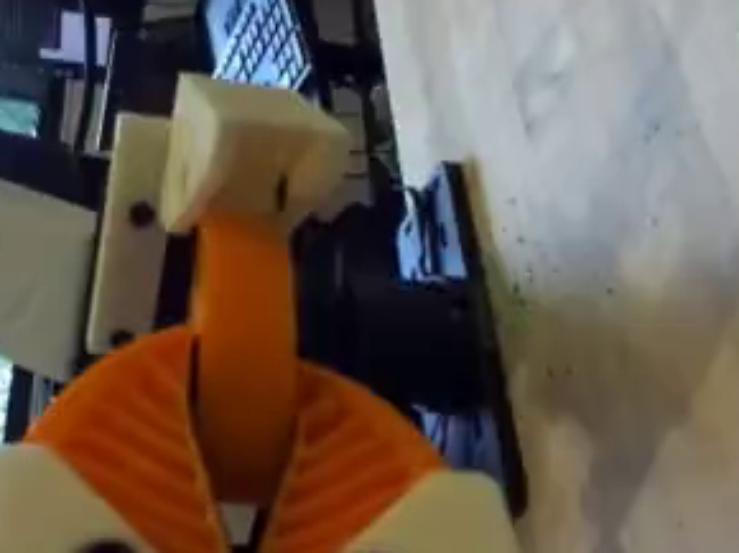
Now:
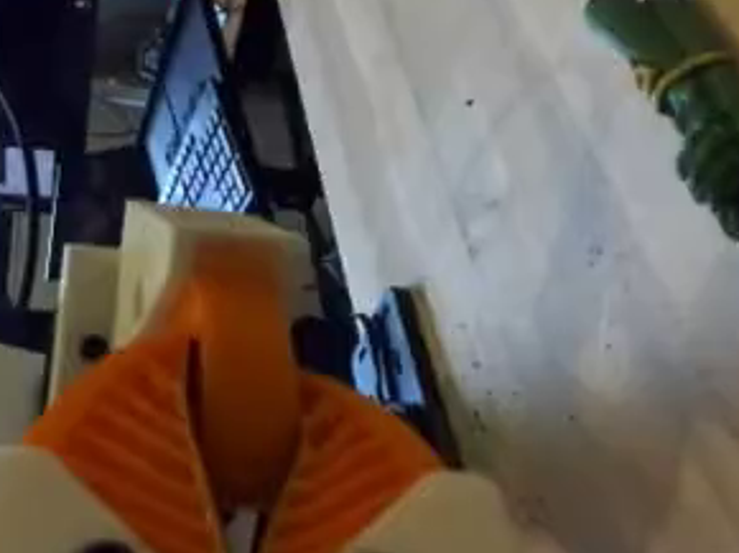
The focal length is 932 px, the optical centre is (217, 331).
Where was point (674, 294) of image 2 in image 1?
[727, 172]
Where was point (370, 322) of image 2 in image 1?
[420, 195]
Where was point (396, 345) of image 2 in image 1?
[443, 219]
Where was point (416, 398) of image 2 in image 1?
[459, 271]
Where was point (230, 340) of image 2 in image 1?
moved
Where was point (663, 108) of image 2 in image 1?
out of view
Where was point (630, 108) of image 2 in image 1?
out of view
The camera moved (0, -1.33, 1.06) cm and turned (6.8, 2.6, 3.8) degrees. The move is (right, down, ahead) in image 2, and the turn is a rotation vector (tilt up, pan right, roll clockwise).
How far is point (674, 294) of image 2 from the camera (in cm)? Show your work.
Same point in image 1: (727, 172)
Lens distortion: small
With the camera's turn undone = (727, 172) rotated by (-6.8, -2.6, -3.8) degrees = (659, 256)
Disparity in y = 256 - 294 = -38 px
Pixels from centre = 256 - 331 = -75 px
Depth = (focal length * move down - pixels from centre * move ahead) / disparity = (932 * (-1.33) - (-75) * 1.06) / (-38) = (-1239.56 - (-79.5)) / (-38) = -1160.06 / (-38) = 30.5 cm
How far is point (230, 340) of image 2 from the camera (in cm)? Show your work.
Same point in image 1: it moved, so can't triangulate
Depth: about 18.3 cm
